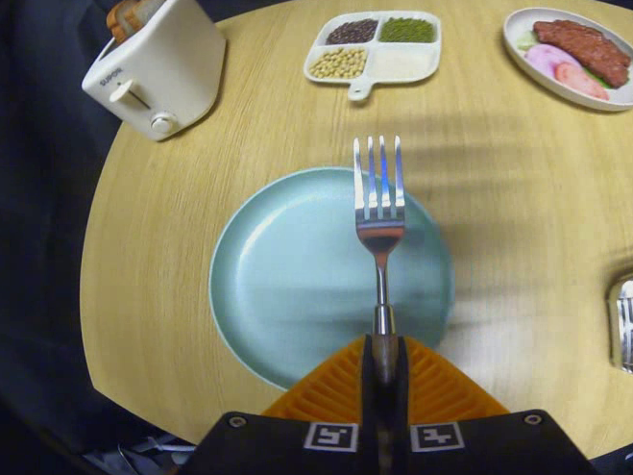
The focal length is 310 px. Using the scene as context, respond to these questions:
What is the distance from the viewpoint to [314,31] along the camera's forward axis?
378mm

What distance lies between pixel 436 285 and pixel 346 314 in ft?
0.259

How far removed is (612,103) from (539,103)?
0.277 ft

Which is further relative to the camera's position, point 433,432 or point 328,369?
point 328,369

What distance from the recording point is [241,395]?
0.908 ft

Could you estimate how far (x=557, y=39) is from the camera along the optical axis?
214 mm

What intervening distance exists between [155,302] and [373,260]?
0.872ft

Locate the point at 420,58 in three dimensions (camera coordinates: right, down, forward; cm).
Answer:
(10.6, -23.0, 28.4)

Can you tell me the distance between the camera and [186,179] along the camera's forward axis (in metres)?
0.361

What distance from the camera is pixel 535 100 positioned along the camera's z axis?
0.236 m

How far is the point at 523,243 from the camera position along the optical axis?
218 millimetres

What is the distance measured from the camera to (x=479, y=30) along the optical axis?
28.3cm

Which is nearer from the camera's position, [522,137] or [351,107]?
[522,137]

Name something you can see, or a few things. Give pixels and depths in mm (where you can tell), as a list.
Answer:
- fork [380,191]
- round wooden tabletop [533,172]: 225 mm

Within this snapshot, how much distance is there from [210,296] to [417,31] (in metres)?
0.409

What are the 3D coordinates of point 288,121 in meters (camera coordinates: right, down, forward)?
(-0.036, -0.147, 0.333)

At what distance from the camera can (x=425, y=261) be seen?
9.18 inches

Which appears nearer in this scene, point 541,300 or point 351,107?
point 541,300
